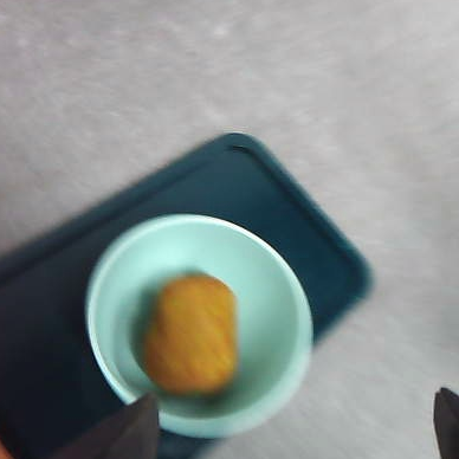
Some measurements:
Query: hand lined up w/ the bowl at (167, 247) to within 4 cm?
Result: No
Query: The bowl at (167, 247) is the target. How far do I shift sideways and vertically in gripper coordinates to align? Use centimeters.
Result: It's 8.2 cm to the left and 2.8 cm down.
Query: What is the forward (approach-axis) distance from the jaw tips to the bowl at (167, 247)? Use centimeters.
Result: I'd say 21.1 cm.
